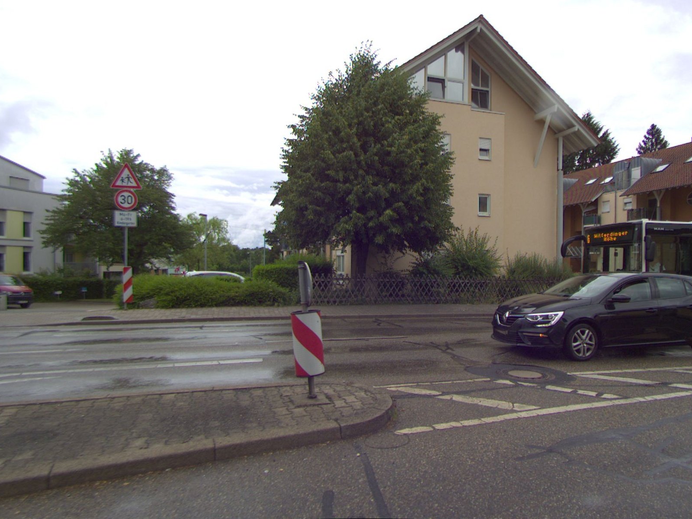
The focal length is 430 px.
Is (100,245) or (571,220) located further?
(571,220)

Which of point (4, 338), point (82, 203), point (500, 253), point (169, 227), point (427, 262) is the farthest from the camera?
point (169, 227)

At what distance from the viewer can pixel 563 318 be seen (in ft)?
22.4

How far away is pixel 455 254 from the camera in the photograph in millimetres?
18262

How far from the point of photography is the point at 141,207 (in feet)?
119

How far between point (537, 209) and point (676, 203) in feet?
76.6

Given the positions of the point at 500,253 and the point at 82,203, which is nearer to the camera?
the point at 500,253

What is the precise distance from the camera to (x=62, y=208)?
32573mm

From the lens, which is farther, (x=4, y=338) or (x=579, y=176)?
(x=579, y=176)

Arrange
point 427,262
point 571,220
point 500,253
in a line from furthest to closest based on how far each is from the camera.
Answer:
point 571,220, point 500,253, point 427,262

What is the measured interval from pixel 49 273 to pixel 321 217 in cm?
3016

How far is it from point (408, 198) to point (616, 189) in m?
36.4

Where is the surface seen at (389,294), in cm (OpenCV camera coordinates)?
(185, 144, 1798)

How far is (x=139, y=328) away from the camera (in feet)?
31.1

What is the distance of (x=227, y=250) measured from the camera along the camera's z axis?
162 ft

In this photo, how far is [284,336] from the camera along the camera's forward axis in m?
15.8

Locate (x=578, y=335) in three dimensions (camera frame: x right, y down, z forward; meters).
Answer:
(3.83, 1.20, 6.80)

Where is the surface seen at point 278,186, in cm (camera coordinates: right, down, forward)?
(-264, -277, 1692)

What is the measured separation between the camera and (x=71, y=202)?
32.3 metres

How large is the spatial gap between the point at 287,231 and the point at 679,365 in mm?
12900

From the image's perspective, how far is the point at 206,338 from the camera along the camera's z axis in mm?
13681

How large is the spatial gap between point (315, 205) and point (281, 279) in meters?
3.25

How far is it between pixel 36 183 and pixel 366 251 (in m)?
36.0
